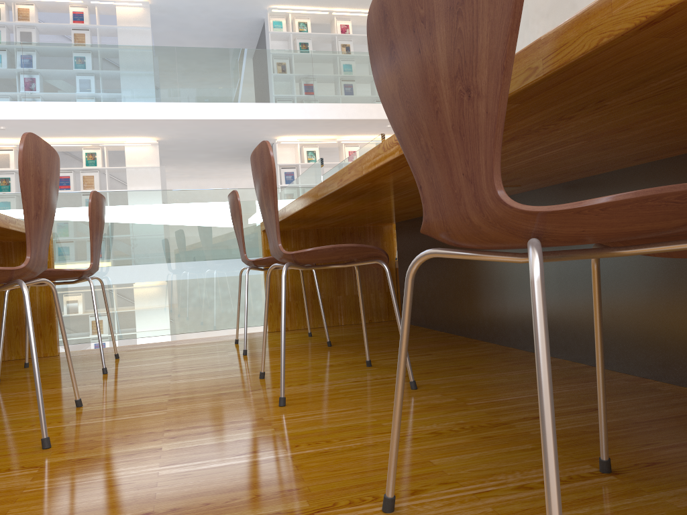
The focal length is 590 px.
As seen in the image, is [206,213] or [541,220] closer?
[541,220]

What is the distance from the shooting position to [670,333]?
147 centimetres

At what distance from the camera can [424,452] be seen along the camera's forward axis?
3.56 feet

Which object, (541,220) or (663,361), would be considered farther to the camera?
(663,361)

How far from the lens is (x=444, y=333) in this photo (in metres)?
2.72

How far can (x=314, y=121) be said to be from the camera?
8262 millimetres

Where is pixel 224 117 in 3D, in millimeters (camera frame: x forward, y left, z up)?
(7806, 1562, 1844)

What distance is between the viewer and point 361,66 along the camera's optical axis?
843 cm

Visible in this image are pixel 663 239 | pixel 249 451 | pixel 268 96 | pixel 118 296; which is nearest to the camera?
pixel 663 239

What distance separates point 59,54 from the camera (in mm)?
7412

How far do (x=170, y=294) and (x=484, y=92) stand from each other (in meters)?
2.81

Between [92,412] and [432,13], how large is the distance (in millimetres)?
1414

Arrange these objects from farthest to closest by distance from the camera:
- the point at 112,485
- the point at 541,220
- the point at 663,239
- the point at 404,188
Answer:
the point at 404,188 > the point at 112,485 > the point at 663,239 > the point at 541,220

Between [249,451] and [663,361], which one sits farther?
[663,361]

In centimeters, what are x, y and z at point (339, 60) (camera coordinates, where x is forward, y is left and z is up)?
(834, 5, 276)

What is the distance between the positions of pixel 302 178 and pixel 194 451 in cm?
486

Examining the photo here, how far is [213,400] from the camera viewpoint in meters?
1.63

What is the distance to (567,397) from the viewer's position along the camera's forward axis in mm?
1409

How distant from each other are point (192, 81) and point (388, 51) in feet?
25.1

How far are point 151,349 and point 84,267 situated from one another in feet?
1.88

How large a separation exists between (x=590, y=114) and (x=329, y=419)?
85cm

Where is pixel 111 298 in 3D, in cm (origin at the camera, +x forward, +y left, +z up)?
(304, 119, -21)

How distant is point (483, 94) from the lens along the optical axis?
0.56m
